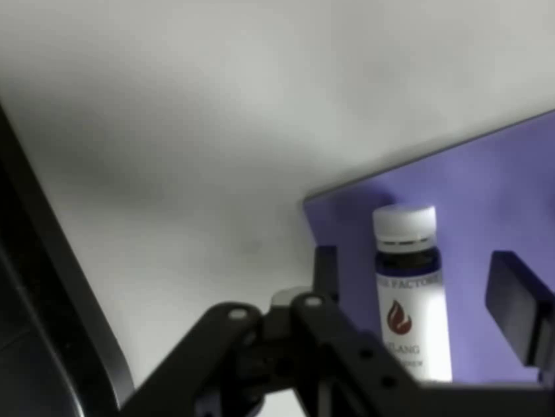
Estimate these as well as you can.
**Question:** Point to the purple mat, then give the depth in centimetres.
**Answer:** (538, 194), 16.9 centimeters

